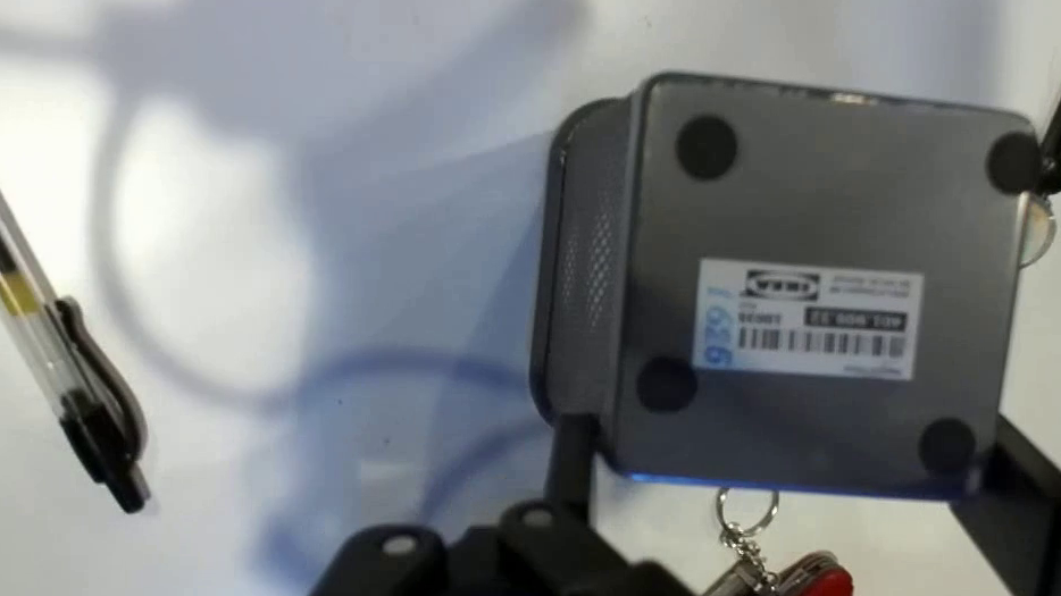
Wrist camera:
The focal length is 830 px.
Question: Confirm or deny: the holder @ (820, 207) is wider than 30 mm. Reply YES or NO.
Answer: YES

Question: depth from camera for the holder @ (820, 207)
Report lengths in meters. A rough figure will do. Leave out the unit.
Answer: 0.14

